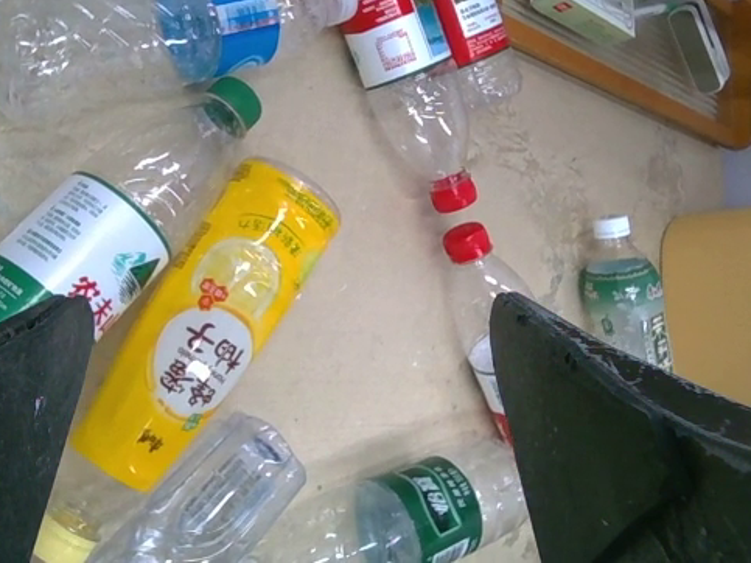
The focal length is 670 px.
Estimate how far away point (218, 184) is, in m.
0.355
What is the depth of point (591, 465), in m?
0.095
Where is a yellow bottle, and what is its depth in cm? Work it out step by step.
Pixel: (227, 290)
Edges: (102, 468), (304, 179)
Apparent span = √((304 - 102)² + (468 - 179)²) = 353 px
Real span ≈ 17.1 cm
Distance = focal length × real span / apparent span = 670 × 17.1 / 353 = 32.5 cm
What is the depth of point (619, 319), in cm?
56.9
